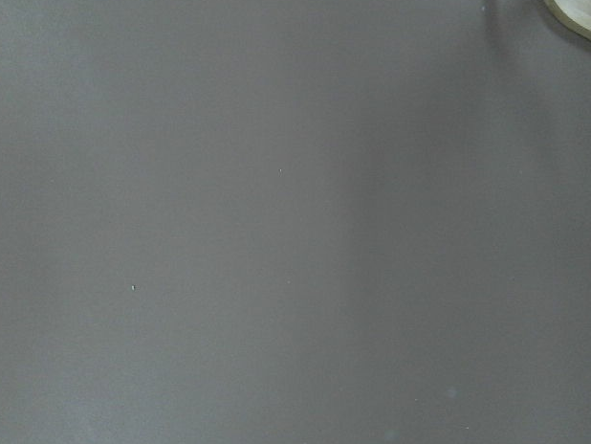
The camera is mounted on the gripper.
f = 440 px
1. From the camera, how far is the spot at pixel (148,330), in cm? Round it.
about 38 cm
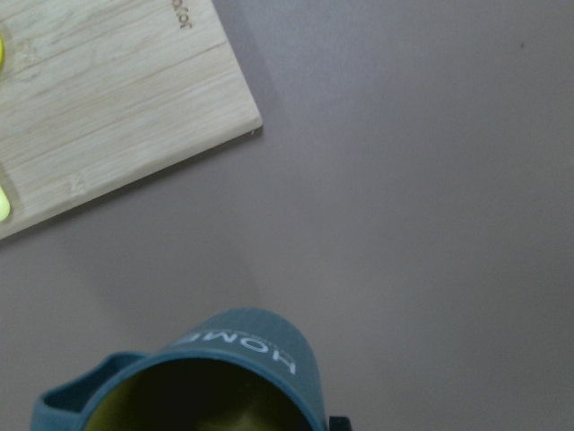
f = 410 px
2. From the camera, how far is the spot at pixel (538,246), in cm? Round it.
about 29 cm
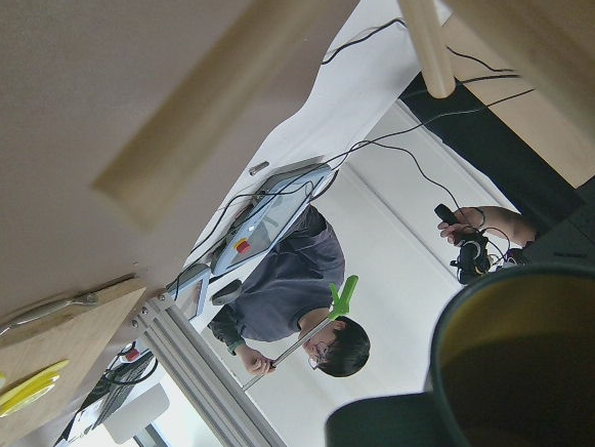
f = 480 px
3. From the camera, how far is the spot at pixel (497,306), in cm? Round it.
about 14 cm
